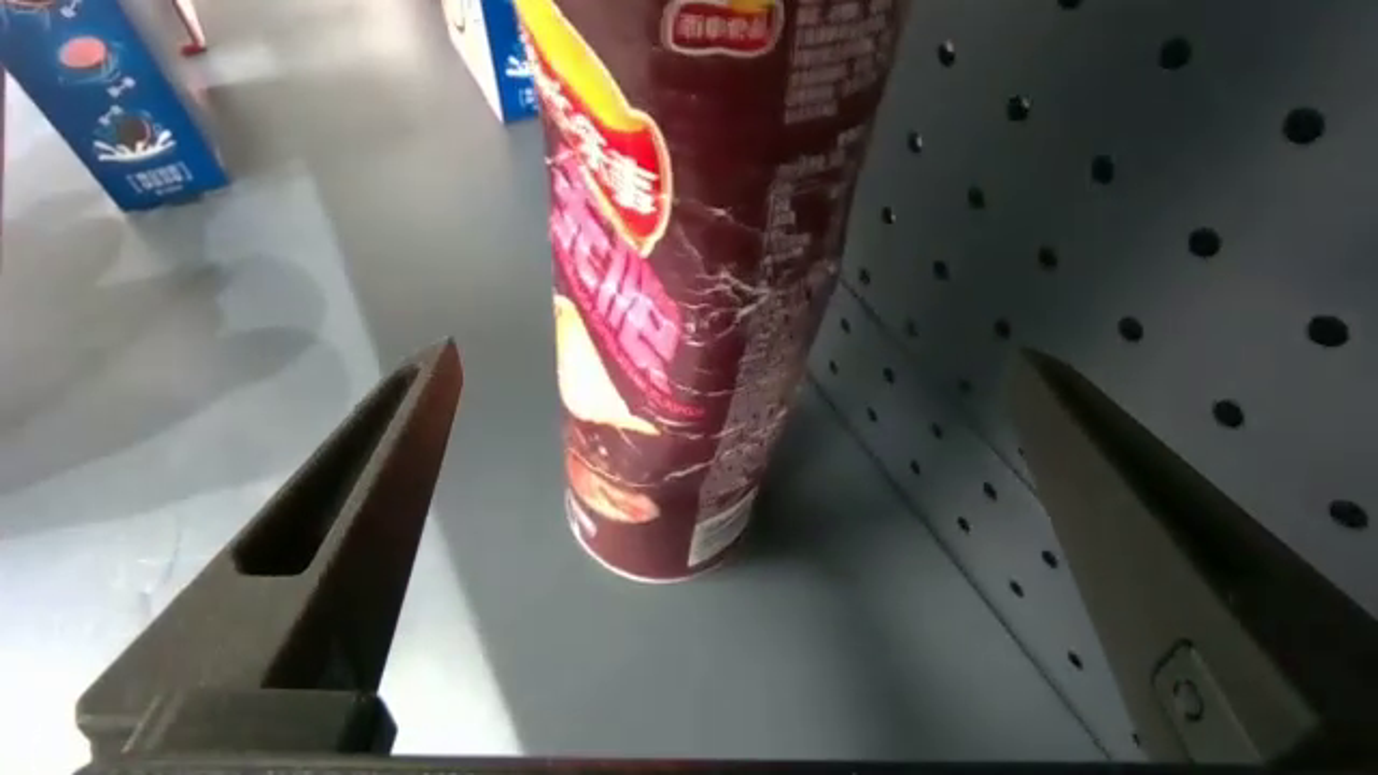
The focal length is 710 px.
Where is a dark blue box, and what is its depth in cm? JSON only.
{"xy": [78, 57], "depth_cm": 28.1}
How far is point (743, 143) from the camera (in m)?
0.10
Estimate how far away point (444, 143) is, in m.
0.37
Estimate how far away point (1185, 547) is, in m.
0.08
